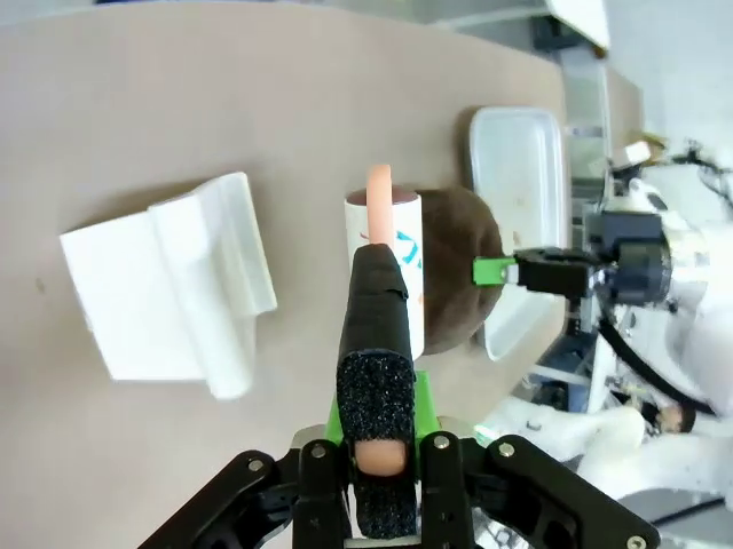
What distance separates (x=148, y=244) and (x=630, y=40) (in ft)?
12.79

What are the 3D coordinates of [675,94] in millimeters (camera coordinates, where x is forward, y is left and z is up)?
(2458, -2462, 1652)

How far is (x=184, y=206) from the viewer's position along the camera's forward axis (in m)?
0.17

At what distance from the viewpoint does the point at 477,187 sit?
1.612 feet

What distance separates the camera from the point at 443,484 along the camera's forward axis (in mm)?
90

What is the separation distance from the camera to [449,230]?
1.122 feet

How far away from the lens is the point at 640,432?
2.506 ft

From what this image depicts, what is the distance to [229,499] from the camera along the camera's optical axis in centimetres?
8.7

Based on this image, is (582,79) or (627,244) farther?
(582,79)

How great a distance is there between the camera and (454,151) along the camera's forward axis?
48.3 centimetres

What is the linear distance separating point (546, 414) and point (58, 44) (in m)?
1.00

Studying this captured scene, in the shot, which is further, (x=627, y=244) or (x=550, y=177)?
(x=550, y=177)

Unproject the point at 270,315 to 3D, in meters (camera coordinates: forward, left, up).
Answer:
(0.331, 0.085, -0.016)

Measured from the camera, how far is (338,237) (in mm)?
372

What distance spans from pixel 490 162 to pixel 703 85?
11.006 feet

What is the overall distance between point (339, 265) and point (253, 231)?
10.2cm

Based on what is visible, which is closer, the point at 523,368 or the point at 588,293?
the point at 588,293

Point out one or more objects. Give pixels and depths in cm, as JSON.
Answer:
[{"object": "shiny metal tray", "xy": [521, 150], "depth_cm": 62.7}, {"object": "white stand", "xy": [173, 285], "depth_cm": 18.5}, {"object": "brown cloth", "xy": [458, 269], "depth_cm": 34.5}, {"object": "lint roller", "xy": [386, 267], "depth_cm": 14.4}]
